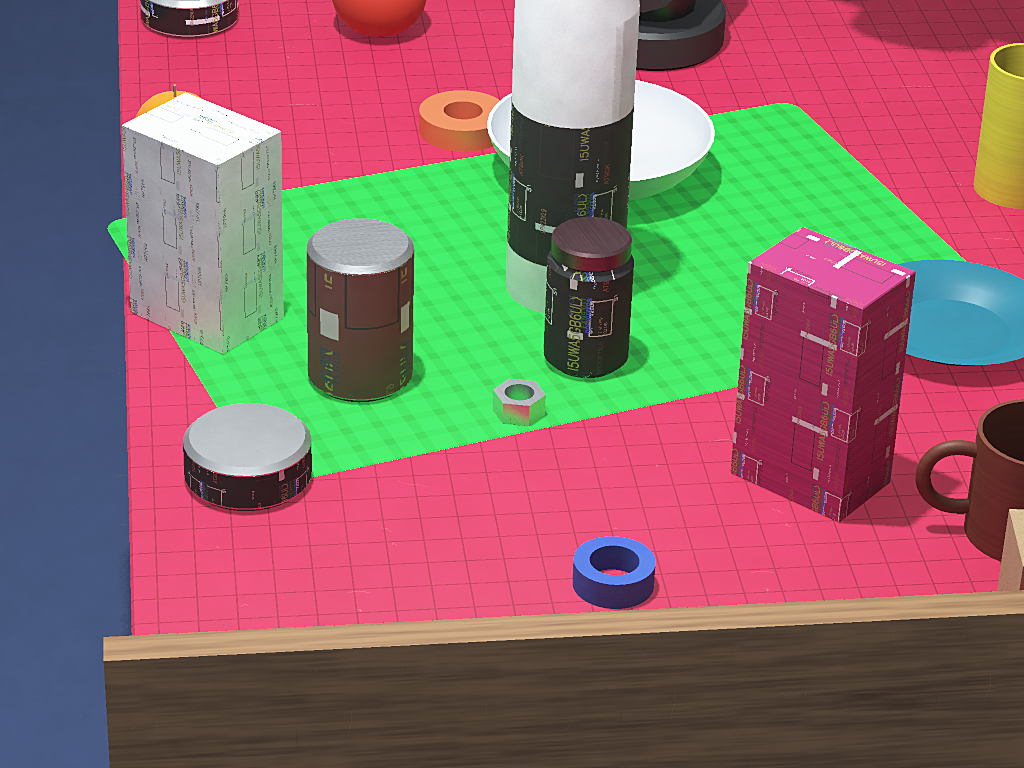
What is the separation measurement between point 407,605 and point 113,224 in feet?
1.74

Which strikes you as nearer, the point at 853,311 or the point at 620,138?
the point at 853,311

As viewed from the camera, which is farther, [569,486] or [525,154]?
[525,154]

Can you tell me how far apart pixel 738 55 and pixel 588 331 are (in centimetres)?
55.1

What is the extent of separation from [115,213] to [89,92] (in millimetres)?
374

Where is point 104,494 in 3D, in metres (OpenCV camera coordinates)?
(-0.487, 0.132, 3.484)

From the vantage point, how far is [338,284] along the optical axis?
6.509ft

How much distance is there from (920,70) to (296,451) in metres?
0.82

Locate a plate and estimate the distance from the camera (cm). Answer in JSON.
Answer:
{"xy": [965, 313], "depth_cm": 215.5}

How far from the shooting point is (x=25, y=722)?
3.12 metres

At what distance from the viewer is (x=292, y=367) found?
2.07 metres

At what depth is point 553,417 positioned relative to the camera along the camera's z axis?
2028mm

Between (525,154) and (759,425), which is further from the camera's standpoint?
(525,154)

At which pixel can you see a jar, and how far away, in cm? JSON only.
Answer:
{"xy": [588, 297], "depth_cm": 202.9}

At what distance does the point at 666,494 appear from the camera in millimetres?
1954

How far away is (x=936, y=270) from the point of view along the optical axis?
218.4 cm

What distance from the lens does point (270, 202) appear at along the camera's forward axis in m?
2.06

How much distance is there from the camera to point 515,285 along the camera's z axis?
7.063 ft

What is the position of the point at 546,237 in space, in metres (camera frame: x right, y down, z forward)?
(0.025, -0.106, 2.111)
